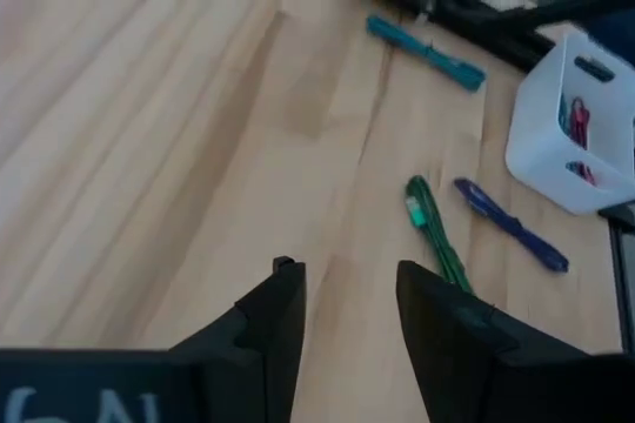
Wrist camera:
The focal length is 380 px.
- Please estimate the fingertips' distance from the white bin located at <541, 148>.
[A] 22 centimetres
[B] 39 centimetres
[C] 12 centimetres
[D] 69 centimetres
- B
